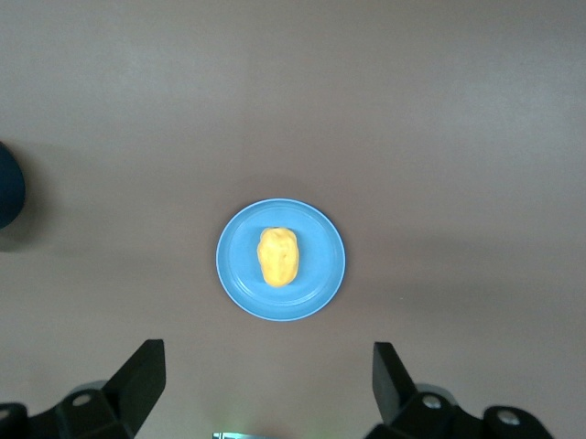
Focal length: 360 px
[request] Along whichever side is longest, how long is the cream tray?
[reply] No cream tray visible.
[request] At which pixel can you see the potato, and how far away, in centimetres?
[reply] (279, 257), 51.3 cm
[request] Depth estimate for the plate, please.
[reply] About 56.8 cm.
